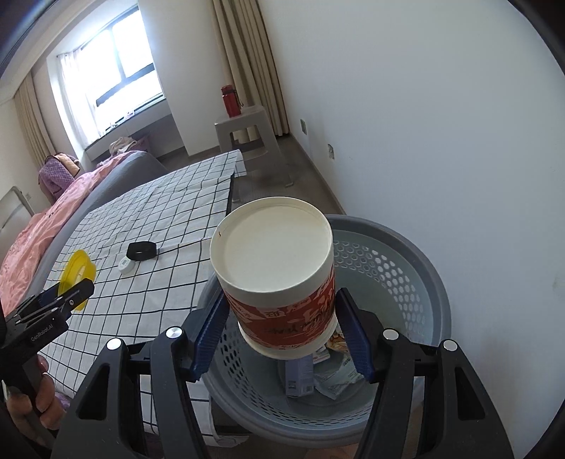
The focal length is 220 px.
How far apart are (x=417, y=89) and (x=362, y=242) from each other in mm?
274

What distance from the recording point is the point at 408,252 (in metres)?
0.22

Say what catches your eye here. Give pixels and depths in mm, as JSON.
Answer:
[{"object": "red-and-white paper cup", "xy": [283, 307], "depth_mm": 80}]

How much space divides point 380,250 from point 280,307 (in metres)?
0.22

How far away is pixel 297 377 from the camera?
31.2 centimetres

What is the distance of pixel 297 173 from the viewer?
4.305 feet

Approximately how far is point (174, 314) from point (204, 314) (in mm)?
195

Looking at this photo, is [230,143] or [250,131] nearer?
[230,143]

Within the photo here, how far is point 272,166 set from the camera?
116.3 centimetres

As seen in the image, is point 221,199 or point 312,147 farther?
point 312,147

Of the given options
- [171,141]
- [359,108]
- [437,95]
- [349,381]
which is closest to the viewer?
[437,95]

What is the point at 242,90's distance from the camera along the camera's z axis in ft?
4.87

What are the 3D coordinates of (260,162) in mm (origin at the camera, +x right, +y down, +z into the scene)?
(-124, -405, 1138)

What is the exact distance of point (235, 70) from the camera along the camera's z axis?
1.35 metres

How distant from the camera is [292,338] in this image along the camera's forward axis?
10.1 centimetres

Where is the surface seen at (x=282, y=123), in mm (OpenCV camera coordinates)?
(-8, -1024, 1778)

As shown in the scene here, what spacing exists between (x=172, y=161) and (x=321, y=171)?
6.128 feet

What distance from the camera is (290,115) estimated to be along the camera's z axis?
61.11 inches
